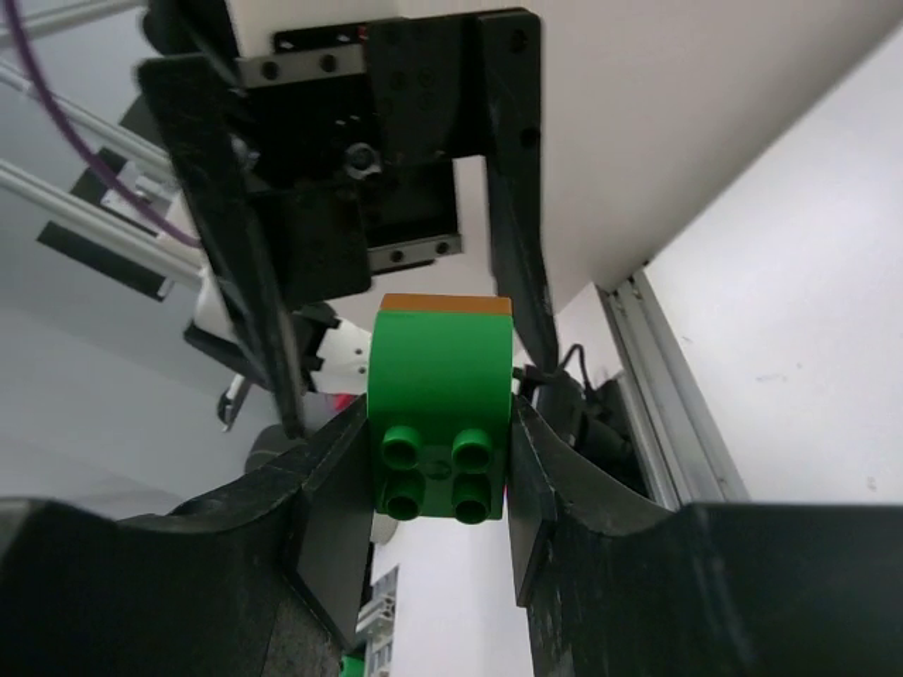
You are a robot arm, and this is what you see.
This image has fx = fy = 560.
**Question:** Next: overall length of the green brick. Give it in inches. Roughly is fine.
**Answer:** around 2 inches

**Question:** Does a 0.6 inches opening suffice to grasp the green brick across its width? Return a boolean.
**Answer:** false

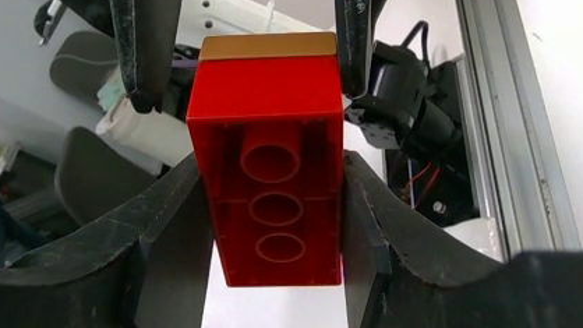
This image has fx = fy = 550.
**Question:** Next: overall length of the red brick. Give it in inches. Roughly is fine.
**Answer:** around 3 inches

**Question:** Does a 2.3 inches opening suffice to grasp the red brick across its width? Return a boolean.
**Answer:** true

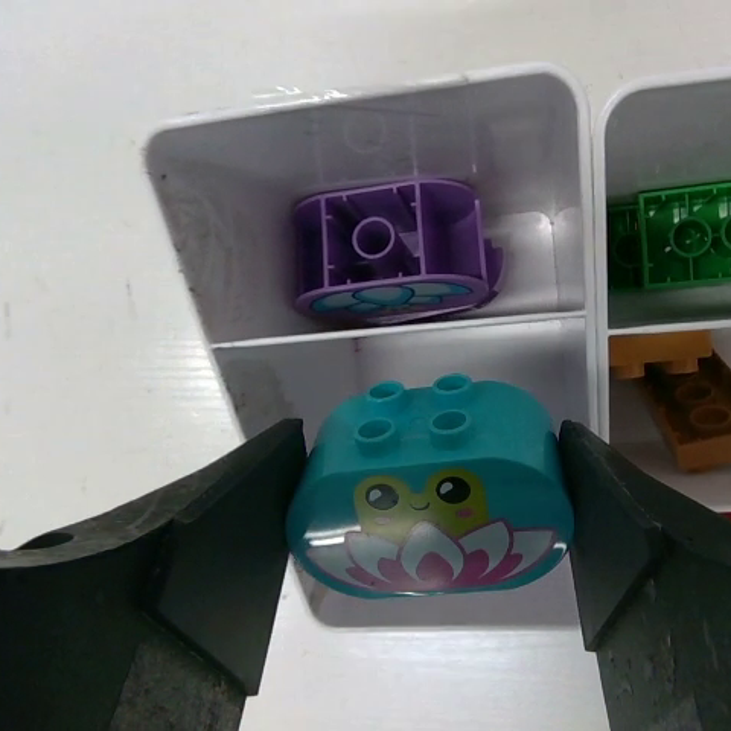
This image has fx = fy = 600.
**Question:** Does a 3 inches opening suffice to grasp the teal brick at [430, 491] across its width? Return a boolean.
**Answer:** true

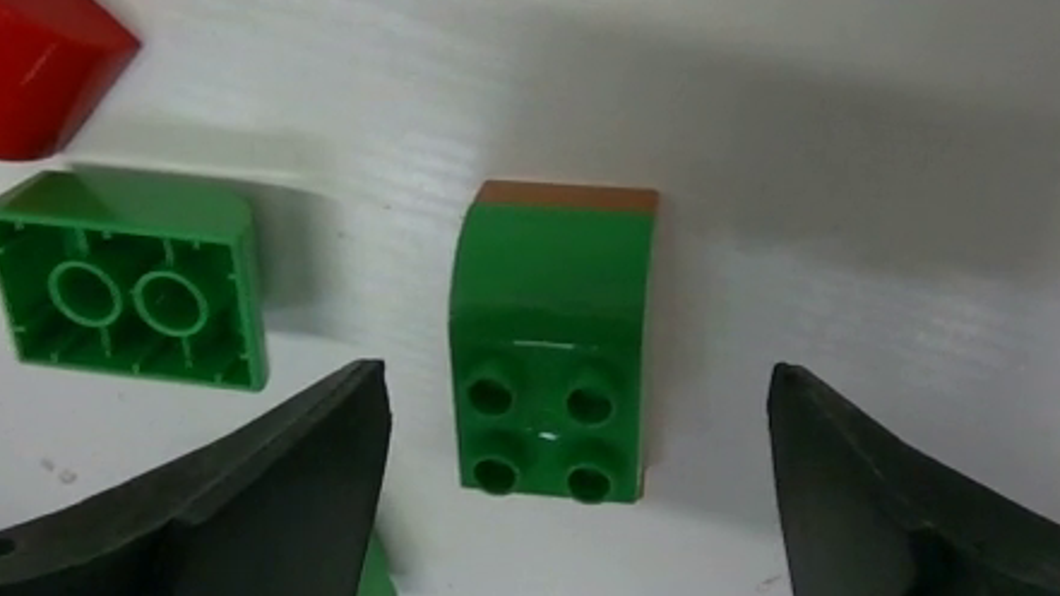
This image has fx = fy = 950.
**Question:** Does a 3 inches opening suffice to grasp the green-brown brick at [556, 332] across its width? Return a boolean.
**Answer:** true

